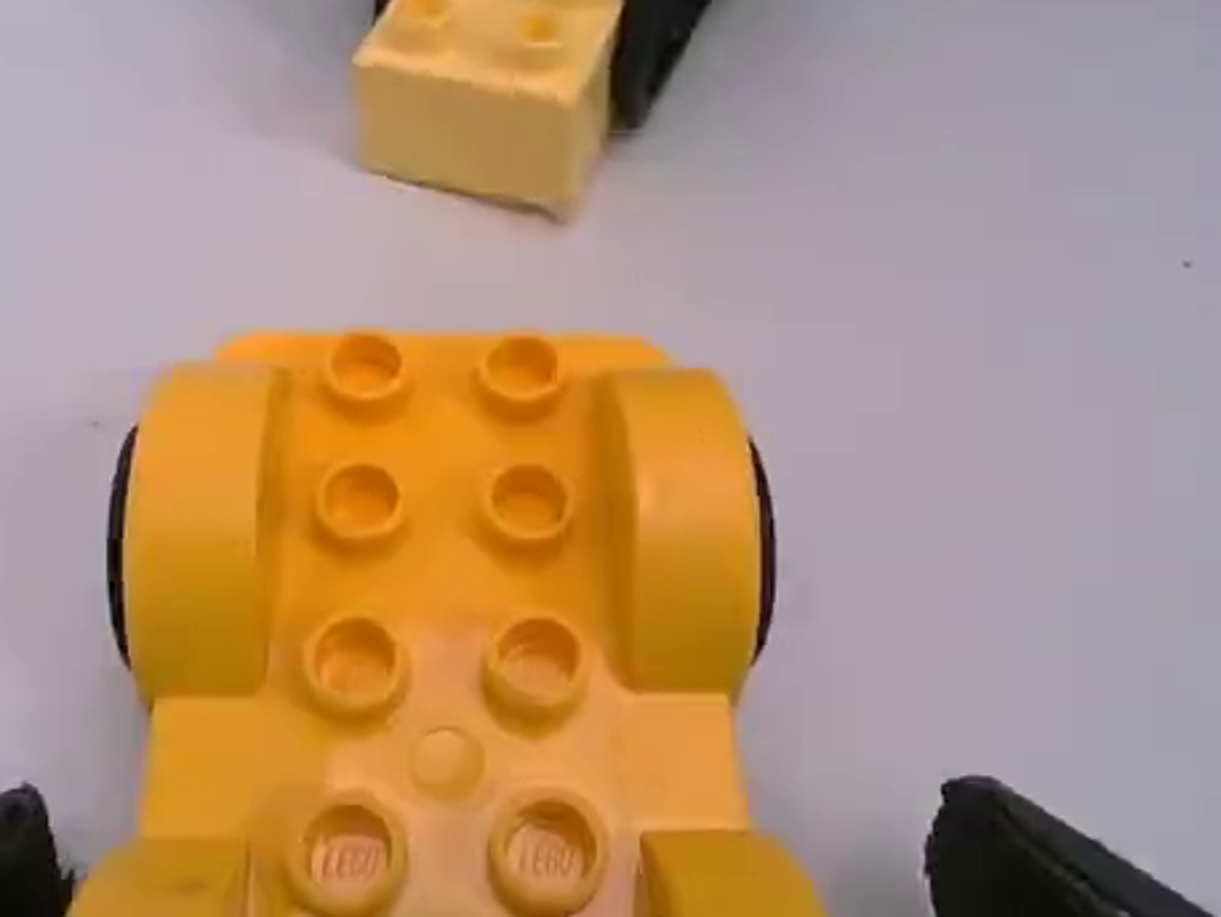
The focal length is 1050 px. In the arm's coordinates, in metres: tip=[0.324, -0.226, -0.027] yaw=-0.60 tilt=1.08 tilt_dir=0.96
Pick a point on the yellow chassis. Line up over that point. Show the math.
Yellow chassis: at (449, 667)
Spot straight below the gripper: (499, 841)
Gap right in the image ≈ -0.004 m
Gap up in the image ≈ 0.012 m
Image right, in the arm's axes = (cos(yaw), sin(yaw)) = (cos(-0.60), sin(-0.60)) = (0.825, -0.565)
Image up, in the arm's axes = (-sin(yaw), cos(yaw)) = (0.565, 0.825)
Move = gap right × image right + gap up × image up = -0.004 × (0.825, -0.565) + 0.012 × (0.565, 0.825) = (0.003, 0.012) m
New position = tip + move = (0.324, -0.226) + (0.003, 0.012) = (0.327, -0.214) m
Length of the move = √(0.003² + 0.012²) = 0.012 m
Lined up to begin with (within 0.02 m)? 0.012 < 0.02, so yes
